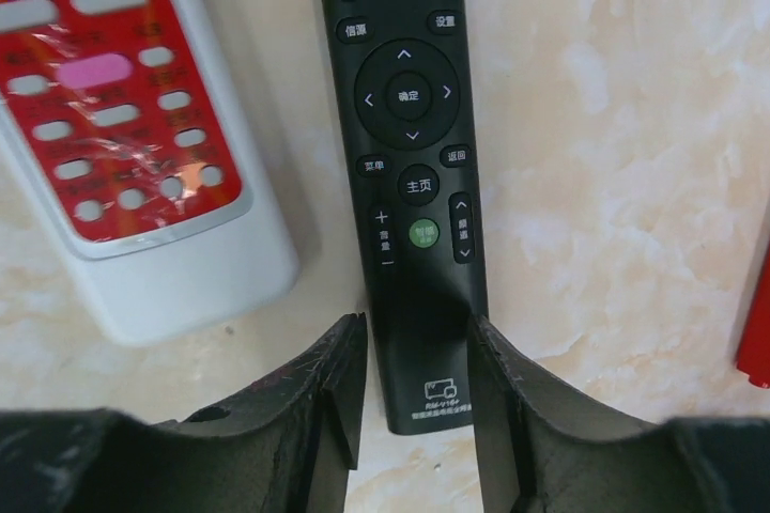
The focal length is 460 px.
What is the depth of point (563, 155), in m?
0.167
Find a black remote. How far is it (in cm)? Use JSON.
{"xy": [397, 37], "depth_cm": 12.6}
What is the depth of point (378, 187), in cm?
13.6
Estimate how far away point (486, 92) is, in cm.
15.3
